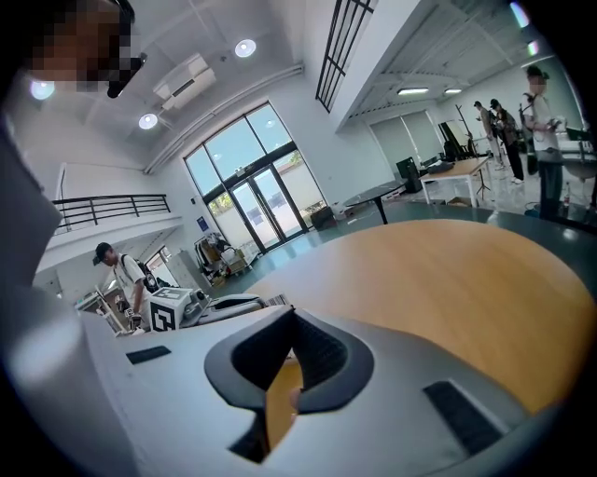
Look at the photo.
which one closer to camera, the spot at pixel 319,111 or the spot at pixel 354,306?
Answer:
spot at pixel 354,306
Give the depth of the spot at pixel 213,231 relative to the camera. Measure in metres.
Answer:
3.93
Quick check: how far is the spot at pixel 354,306 from the spot at pixel 228,128 (metres)?
Answer:
5.22
